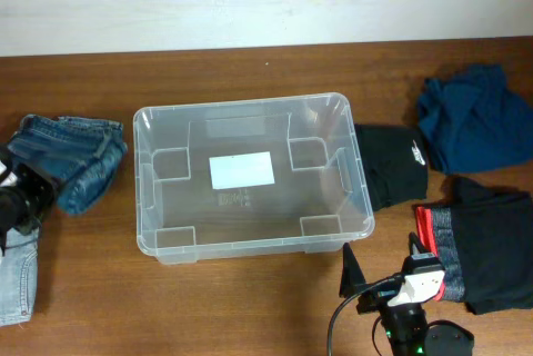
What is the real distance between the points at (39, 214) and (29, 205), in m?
0.034
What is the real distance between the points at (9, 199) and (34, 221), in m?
0.079
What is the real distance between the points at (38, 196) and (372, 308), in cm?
51.3
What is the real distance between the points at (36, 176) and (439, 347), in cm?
58.3
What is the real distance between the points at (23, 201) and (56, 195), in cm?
6.3
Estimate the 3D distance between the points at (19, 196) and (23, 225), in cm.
7.3
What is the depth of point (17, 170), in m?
0.747
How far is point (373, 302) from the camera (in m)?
0.694
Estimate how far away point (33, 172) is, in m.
0.741
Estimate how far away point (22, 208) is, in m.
0.710
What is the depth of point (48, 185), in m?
0.741
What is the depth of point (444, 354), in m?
0.594
